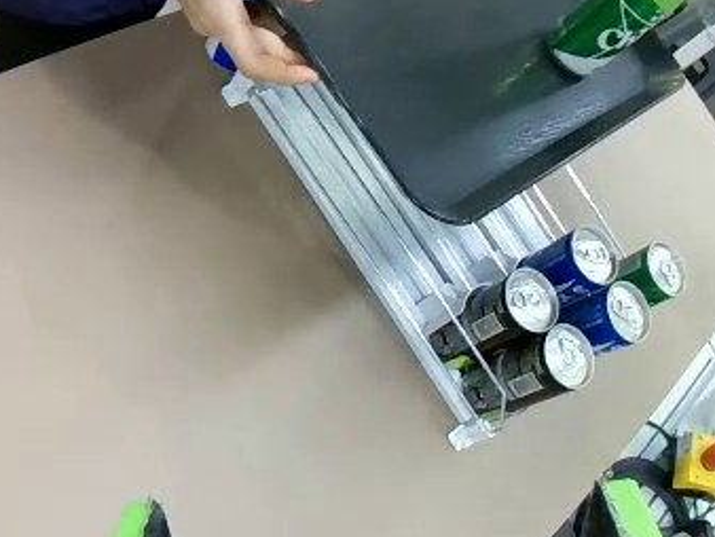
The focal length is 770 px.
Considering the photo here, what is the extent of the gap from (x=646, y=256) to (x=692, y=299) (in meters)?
0.292

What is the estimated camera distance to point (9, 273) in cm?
52.3

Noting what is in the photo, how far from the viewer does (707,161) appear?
100.7cm

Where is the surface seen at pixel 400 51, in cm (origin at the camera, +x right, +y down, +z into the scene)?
(3.1, -15.2, 52.5)

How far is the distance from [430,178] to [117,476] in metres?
0.298

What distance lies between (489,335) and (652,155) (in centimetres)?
49.4

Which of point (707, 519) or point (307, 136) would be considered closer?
point (307, 136)

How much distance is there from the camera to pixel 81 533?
1.587ft

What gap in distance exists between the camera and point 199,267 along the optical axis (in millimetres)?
596

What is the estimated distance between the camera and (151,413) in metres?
0.538

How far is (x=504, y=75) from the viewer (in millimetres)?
567

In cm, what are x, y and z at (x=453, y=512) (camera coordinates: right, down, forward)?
(8.3, 20.6, 62.4)

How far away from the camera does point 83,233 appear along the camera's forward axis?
0.560 metres

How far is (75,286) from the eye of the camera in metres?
0.543

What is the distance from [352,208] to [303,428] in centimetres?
20.0

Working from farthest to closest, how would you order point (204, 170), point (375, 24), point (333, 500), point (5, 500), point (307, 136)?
point (307, 136), point (204, 170), point (333, 500), point (375, 24), point (5, 500)

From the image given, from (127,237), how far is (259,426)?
0.177 m

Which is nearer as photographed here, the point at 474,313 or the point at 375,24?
the point at 375,24

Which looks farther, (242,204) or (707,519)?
(707,519)

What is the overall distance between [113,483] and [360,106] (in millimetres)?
309

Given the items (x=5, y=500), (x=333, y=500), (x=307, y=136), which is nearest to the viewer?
(x=5, y=500)

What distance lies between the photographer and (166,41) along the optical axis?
25.79 inches

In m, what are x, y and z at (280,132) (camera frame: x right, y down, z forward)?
(-0.067, -0.120, 0.667)
